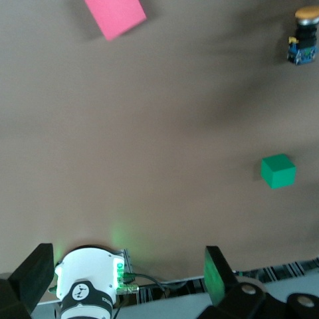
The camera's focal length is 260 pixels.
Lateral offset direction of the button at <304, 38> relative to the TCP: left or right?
Right.
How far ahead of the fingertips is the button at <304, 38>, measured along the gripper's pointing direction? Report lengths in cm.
25.9 cm.
